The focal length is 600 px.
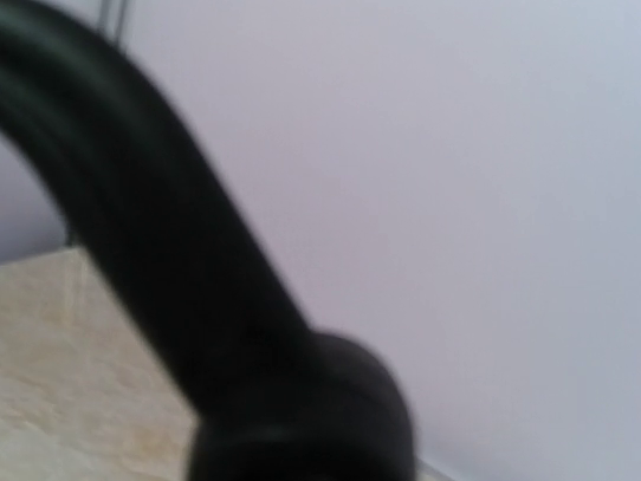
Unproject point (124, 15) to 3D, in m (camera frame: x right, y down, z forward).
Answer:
(-0.223, -0.257, 0.644)

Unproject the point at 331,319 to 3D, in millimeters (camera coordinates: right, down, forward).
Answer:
(11, 77, 586)

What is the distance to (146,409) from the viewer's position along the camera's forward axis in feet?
1.61

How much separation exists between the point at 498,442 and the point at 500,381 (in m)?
0.06

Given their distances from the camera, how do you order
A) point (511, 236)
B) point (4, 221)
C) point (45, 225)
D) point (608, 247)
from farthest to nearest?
point (45, 225)
point (4, 221)
point (511, 236)
point (608, 247)

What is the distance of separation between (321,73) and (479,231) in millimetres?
200

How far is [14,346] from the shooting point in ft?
1.67

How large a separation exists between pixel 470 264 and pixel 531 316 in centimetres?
6.7

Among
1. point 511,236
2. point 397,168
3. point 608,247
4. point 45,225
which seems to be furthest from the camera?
point 45,225

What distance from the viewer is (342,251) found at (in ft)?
1.85

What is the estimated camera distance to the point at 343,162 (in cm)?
54.5

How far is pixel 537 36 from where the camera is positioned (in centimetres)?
43.4

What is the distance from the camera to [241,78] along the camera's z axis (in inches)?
23.06

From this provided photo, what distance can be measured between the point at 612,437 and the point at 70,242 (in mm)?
651

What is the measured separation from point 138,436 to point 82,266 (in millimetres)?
276

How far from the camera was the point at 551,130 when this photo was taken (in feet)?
1.45

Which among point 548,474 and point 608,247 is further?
point 548,474

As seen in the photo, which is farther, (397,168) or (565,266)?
(397,168)

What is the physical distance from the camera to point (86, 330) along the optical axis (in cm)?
56.5

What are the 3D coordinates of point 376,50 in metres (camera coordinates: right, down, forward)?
(0.049, -0.164, 0.505)

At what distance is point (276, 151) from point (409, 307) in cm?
19.6

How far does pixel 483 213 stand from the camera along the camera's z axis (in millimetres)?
485
